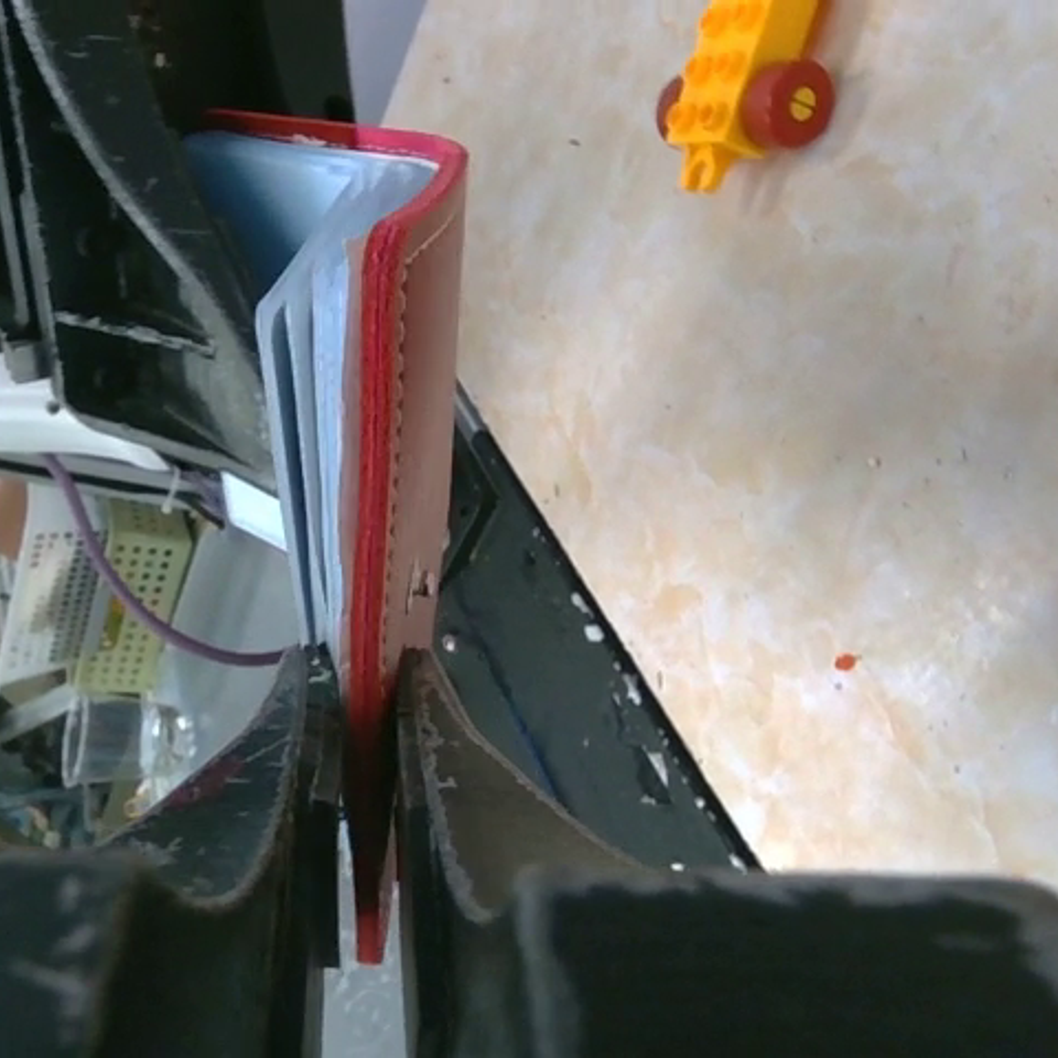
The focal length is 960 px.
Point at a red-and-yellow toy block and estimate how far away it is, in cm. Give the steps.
Pixel: (748, 104)
Opposite edges: (662, 95), (834, 95)
Size in the image = 834 - 662 = 172 px
Physical size ≈ 6.0 cm
Distance = focal length · physical size / size in the image = 960 · 6.0 / 172 = 33.5 cm
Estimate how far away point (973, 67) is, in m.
0.266
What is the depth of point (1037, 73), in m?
0.249
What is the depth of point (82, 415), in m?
0.216
